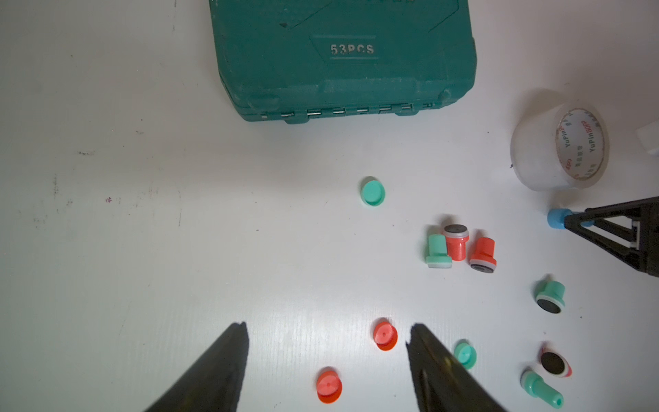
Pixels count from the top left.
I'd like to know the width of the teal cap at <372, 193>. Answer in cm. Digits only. 2.8
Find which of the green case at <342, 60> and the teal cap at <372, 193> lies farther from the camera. teal cap
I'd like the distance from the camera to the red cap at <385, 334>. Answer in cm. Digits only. 25.5
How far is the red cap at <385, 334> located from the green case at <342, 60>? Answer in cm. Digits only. 26.2
